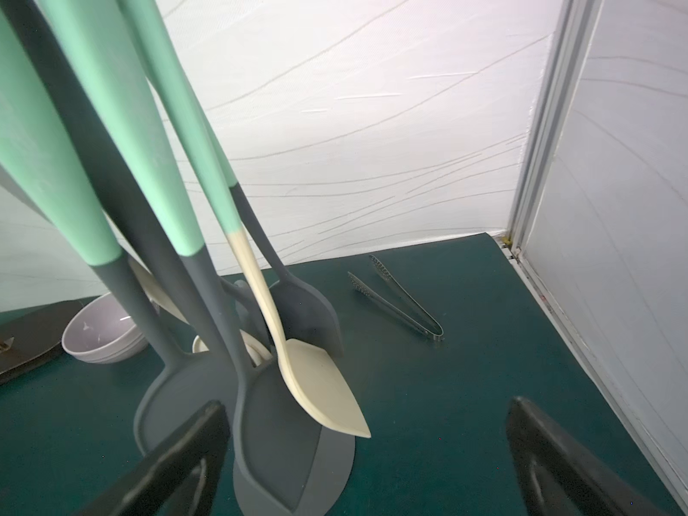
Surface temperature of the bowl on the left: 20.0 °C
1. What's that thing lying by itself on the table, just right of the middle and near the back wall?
It is a small pair of metal tongs.
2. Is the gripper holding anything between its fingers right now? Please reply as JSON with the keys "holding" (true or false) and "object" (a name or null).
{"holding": false, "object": null}
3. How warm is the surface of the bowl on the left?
20.0 °C
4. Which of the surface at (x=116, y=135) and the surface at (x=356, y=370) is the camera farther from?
the surface at (x=356, y=370)
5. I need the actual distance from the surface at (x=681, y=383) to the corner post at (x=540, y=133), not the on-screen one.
roughly 13.3 in
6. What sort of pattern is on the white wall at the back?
Thin, wavy grey lines
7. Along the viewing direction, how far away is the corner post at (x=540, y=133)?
roughly 16.6 in
